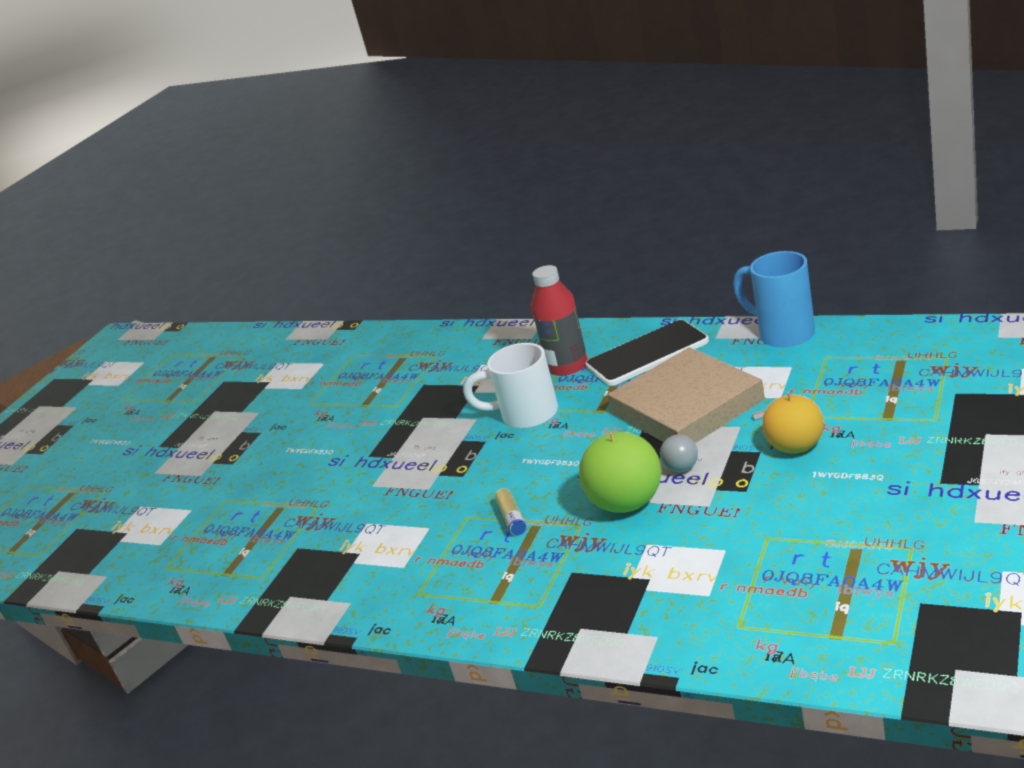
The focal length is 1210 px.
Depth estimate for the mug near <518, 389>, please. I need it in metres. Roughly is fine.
Approximately 1.4 meters.

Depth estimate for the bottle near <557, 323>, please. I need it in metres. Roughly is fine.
Approximately 1.5 meters.

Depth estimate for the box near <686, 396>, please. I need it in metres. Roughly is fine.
Approximately 1.3 meters.

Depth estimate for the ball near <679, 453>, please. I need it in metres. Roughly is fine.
Approximately 1.3 meters.

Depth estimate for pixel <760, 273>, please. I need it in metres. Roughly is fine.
Approximately 1.4 meters.

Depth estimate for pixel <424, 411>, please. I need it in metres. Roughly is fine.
Approximately 1.5 meters.

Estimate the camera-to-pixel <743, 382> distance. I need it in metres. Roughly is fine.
Around 1.3 meters.

